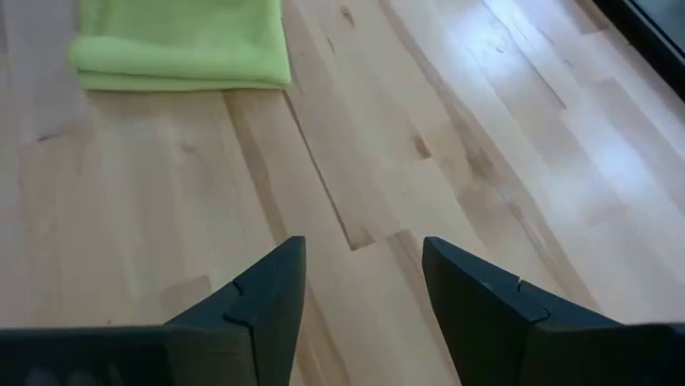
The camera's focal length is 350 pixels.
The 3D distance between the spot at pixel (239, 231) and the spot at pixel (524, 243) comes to 8in.
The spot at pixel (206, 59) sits 10in from the camera.
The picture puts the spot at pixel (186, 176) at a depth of 9in.
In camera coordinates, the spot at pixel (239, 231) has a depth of 9in.
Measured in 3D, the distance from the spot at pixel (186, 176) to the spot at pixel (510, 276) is 8in.
